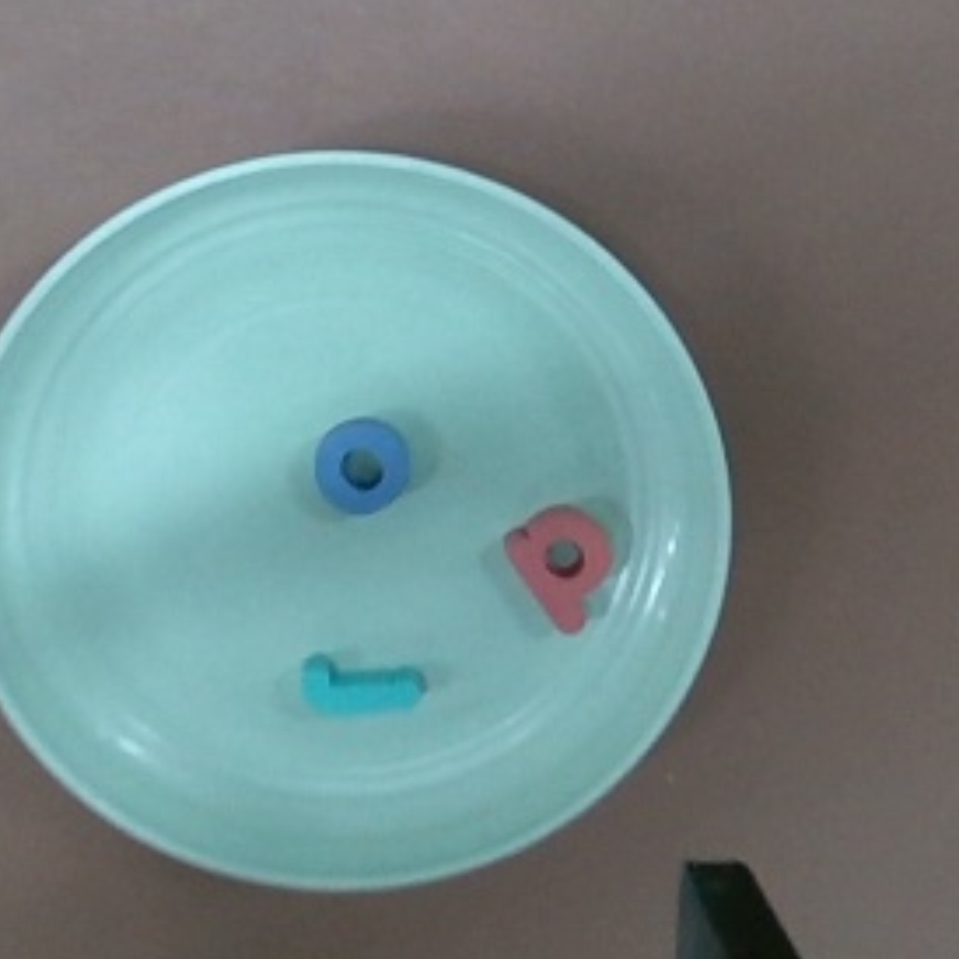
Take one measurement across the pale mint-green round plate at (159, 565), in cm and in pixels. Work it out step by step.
Real size: about 19.6 cm
Edges: (339, 155), (339, 887)
Size in the image = 887 - 155 = 732 px
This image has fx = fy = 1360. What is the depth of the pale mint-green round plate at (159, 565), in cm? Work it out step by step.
Distance = focal length * real size / size in the image = 1360 * 19.6 / 732 = 36.4 cm
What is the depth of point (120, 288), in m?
0.345
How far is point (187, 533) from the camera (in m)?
0.366
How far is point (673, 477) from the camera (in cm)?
35.2
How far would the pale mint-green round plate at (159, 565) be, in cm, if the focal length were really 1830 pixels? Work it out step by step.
Distance = focal length * real size / size in the image = 1830 * 19.6 / 732 = 49.0 cm
